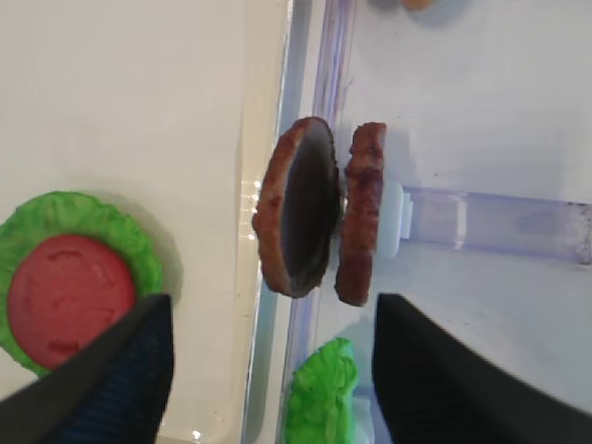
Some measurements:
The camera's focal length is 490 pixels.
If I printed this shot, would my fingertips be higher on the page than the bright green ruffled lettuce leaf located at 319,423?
Yes.
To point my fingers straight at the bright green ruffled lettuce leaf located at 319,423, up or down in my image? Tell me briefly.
Go down to aim at the bright green ruffled lettuce leaf located at 319,423.
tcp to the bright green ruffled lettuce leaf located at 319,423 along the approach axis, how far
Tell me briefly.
The bright green ruffled lettuce leaf located at 319,423 is 5.0in ahead.
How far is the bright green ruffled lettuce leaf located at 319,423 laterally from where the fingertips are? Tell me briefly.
About 1.1in to the right.
